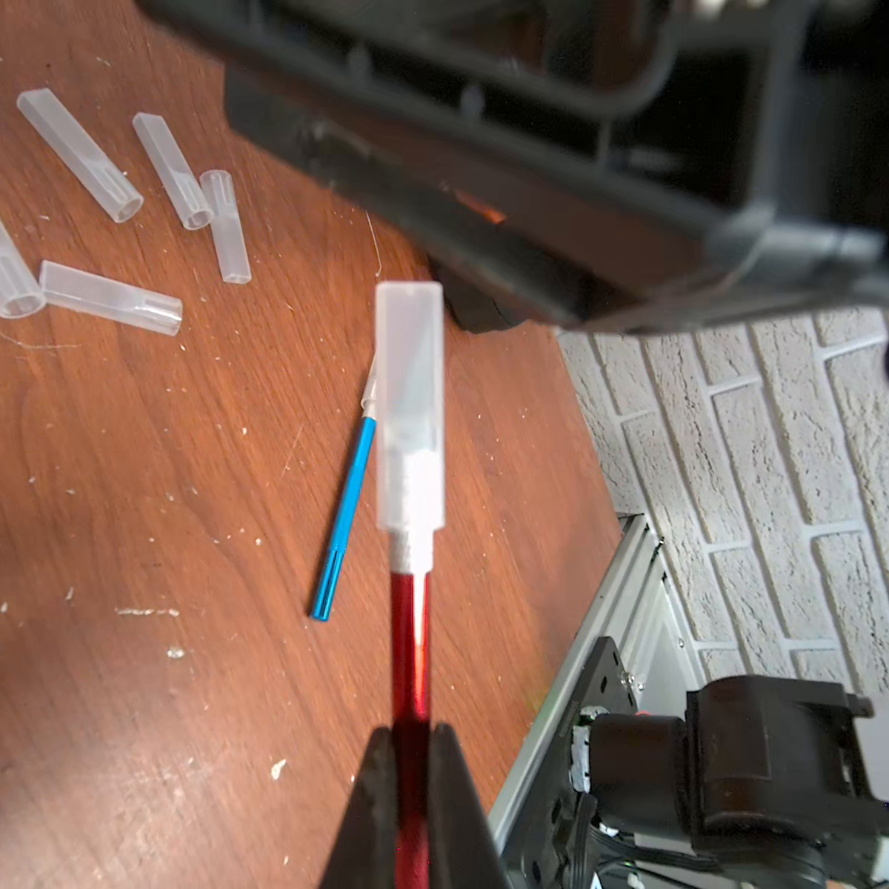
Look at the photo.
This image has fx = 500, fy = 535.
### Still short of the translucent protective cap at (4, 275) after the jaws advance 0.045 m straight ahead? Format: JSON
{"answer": true}

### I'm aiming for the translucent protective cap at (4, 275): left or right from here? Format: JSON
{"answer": "left"}

